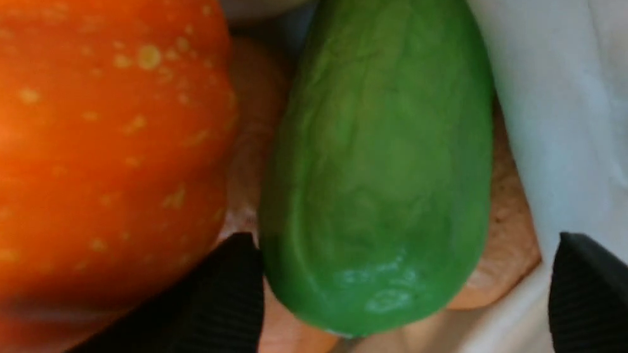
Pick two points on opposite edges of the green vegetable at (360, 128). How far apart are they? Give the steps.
Physical size ~ 4.6 cm
Edges: (282, 124), (491, 136)
Size in pixels = sqrt((491 - 282)**2 + (136 - 124)**2) = 209 px
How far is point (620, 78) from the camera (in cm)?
12.4
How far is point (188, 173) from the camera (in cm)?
8.4
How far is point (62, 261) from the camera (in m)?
0.073
